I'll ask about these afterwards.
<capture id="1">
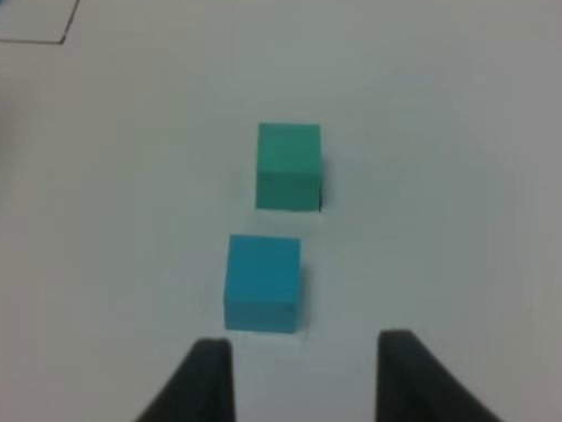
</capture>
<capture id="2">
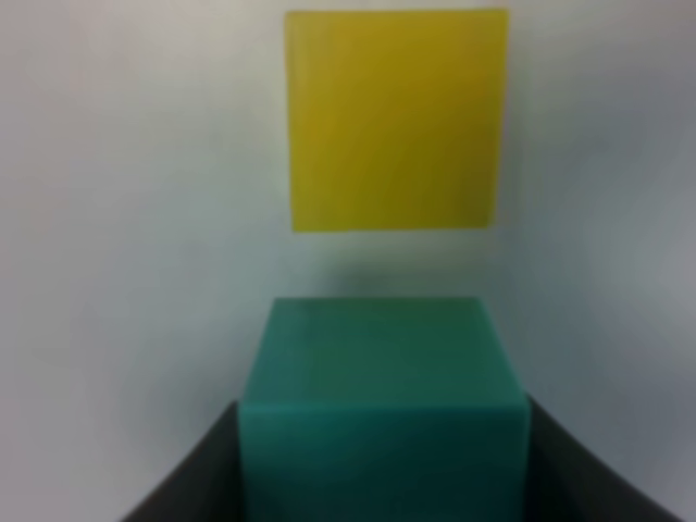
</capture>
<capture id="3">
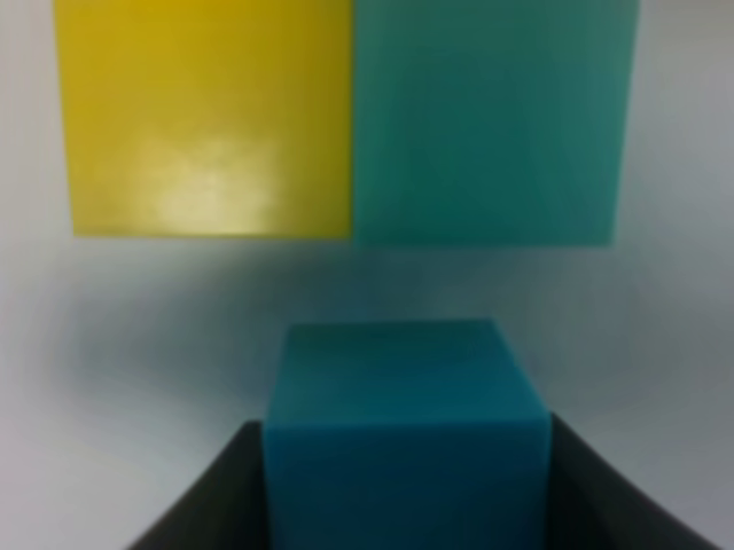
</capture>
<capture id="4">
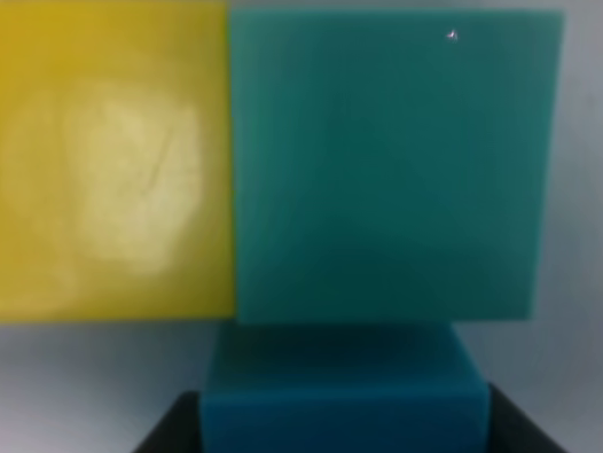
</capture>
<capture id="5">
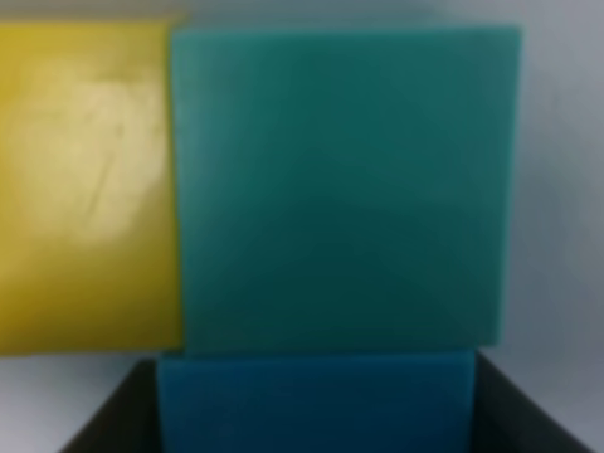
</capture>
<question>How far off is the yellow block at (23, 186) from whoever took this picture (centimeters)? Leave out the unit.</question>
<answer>8.7</answer>
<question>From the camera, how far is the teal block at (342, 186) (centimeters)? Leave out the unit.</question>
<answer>9.1</answer>
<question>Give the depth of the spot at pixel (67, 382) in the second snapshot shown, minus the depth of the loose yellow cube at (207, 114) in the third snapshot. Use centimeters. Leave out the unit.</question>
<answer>7.8</answer>
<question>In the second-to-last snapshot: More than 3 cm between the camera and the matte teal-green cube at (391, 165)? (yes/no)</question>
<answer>Yes.</answer>
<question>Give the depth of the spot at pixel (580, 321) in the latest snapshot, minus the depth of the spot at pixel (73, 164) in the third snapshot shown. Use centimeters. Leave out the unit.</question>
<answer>4.5</answer>
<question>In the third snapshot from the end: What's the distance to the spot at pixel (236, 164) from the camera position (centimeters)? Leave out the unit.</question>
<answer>9.8</answer>
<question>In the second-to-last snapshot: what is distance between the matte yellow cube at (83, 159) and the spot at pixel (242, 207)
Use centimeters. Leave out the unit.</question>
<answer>1.9</answer>
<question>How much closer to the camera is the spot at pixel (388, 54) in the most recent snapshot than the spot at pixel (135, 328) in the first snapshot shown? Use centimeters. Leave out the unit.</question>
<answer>29.8</answer>
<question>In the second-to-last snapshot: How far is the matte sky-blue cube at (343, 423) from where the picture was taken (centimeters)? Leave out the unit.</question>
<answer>9.9</answer>
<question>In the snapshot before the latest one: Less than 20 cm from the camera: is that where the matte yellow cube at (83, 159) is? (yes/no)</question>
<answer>Yes.</answer>
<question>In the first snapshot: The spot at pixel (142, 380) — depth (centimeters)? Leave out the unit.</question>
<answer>36.6</answer>
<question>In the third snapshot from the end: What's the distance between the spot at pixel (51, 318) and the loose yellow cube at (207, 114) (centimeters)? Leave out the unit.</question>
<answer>7.2</answer>
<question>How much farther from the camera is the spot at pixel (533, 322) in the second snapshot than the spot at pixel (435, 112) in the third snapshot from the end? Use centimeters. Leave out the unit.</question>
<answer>8.2</answer>
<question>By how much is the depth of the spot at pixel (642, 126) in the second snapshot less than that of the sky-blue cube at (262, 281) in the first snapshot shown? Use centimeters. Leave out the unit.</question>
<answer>20.1</answer>
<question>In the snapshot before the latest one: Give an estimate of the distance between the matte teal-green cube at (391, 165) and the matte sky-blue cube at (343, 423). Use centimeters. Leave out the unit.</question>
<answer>3.9</answer>
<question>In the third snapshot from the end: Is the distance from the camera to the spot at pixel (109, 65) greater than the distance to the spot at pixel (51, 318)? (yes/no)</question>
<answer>No.</answer>
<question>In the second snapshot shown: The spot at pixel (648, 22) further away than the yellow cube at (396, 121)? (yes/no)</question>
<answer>Yes.</answer>
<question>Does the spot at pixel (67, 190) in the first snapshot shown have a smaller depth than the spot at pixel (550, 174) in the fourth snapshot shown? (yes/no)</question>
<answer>No.</answer>
